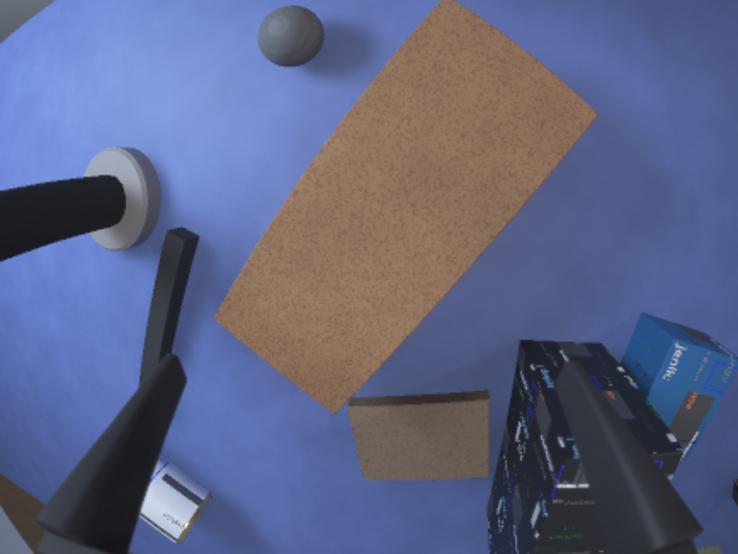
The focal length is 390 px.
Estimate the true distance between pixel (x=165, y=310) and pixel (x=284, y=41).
220 mm.
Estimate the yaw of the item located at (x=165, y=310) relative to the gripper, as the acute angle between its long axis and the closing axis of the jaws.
66°.
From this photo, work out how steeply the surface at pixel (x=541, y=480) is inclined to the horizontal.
90°.
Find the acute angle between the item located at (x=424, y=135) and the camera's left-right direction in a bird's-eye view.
53°.
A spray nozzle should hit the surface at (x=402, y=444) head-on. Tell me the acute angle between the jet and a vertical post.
0°.
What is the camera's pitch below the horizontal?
72°.
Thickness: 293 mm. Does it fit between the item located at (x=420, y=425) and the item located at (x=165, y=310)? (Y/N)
N.
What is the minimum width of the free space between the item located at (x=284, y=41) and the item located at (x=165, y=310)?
141 mm.
